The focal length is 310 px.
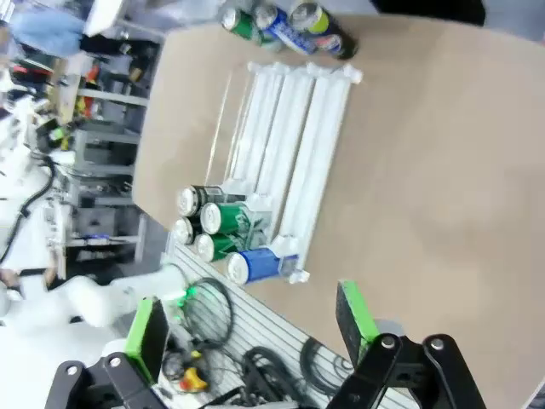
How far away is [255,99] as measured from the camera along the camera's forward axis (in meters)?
0.620

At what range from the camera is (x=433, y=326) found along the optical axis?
1.333 feet

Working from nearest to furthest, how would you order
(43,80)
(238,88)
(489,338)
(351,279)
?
1. (489,338)
2. (351,279)
3. (238,88)
4. (43,80)

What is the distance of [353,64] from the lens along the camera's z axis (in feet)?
1.588

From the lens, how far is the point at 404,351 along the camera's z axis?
0.092 m

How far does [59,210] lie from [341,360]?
8.198 ft

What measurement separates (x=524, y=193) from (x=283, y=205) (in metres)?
0.413

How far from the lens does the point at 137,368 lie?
0.303 feet

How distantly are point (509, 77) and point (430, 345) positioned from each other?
0.439m

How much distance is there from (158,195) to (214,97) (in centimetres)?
34.6

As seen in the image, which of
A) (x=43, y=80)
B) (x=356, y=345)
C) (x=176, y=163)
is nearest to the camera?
(x=356, y=345)

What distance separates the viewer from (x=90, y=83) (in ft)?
9.028

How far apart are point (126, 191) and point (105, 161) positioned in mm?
366

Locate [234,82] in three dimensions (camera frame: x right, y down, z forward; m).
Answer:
(-0.090, -0.295, 0.670)

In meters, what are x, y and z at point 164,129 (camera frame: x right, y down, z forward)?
(-0.322, -0.239, 0.861)

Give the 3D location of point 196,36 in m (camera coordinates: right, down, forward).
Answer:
(-0.221, -0.498, 0.774)

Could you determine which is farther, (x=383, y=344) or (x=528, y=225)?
(x=528, y=225)

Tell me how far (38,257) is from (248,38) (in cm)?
256.7

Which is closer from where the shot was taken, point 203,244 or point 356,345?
point 356,345

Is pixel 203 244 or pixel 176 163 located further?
pixel 176 163

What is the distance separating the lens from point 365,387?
76 mm

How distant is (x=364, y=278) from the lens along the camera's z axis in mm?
485

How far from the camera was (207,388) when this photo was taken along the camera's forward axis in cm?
98.7
